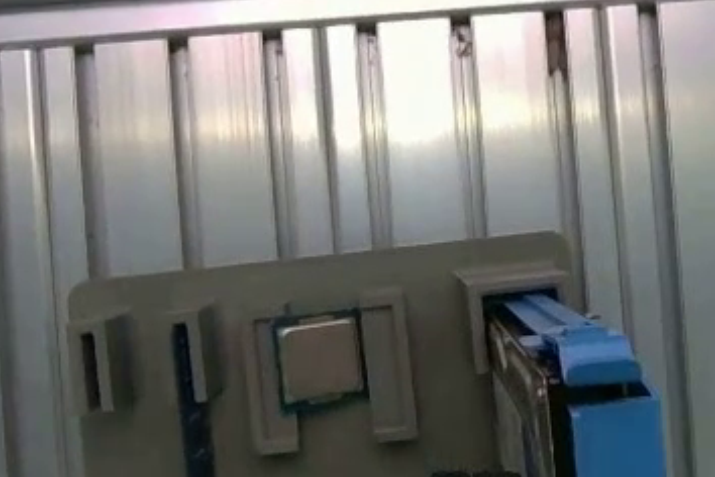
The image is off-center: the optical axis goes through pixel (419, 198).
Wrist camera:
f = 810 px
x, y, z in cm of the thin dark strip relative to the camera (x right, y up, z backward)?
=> (-8.6, -9.8, -30.8)
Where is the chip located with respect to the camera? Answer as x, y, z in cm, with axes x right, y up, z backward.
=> (-4.0, -6.4, -31.7)
